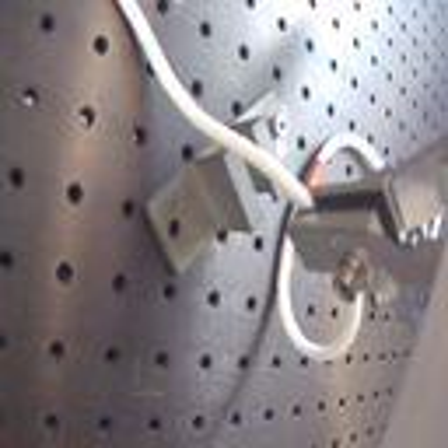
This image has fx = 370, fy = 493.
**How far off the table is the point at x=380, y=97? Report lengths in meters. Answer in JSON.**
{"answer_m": 0.000}

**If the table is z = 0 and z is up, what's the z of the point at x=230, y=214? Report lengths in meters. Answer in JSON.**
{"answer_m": 0.016}

